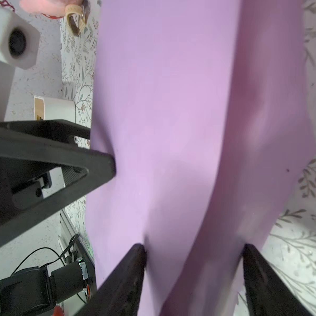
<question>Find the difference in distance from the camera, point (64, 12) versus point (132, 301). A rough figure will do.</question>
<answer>Roughly 28 cm.</answer>
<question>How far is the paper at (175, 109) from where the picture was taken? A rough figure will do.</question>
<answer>Roughly 6 cm.</answer>
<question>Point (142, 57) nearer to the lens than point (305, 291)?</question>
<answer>Yes.</answer>
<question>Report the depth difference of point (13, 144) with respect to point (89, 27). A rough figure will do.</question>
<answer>Roughly -25 cm.</answer>
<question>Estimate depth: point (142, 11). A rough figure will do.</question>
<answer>Roughly 7 cm.</answer>
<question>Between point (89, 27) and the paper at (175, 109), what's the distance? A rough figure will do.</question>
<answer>Roughly 39 cm.</answer>
